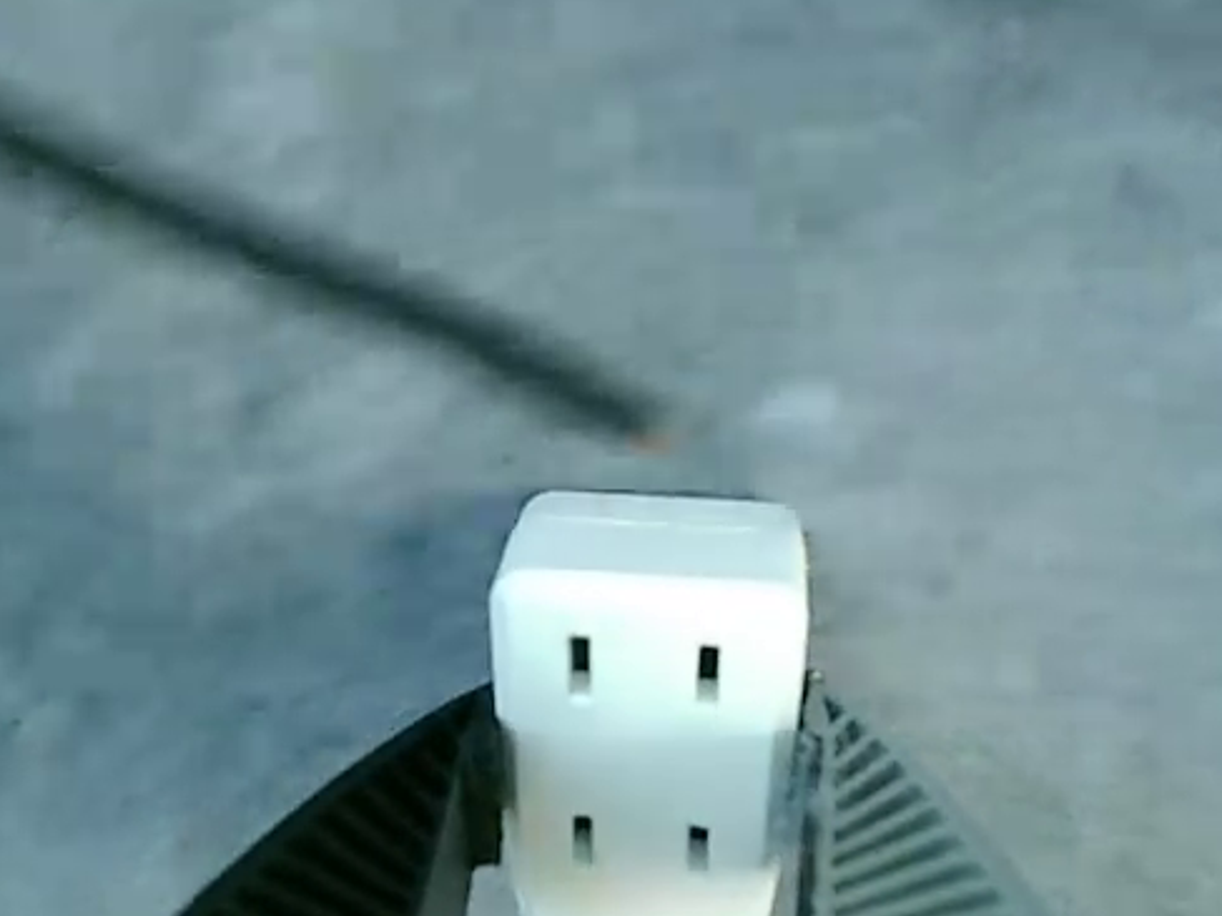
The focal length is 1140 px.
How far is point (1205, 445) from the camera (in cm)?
13.4
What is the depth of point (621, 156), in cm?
12.4
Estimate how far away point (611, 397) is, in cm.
13.6
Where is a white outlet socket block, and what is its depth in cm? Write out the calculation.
Position in the image: (646, 706)
Endpoints: (503, 729), (796, 729)
Span in pixels = 796 - 503 = 293 px
True span ≈ 3.3 cm
Distance from the camera = focal length · true span / span in pixels = 1140 · 3.3 / 293 = 12.8 cm
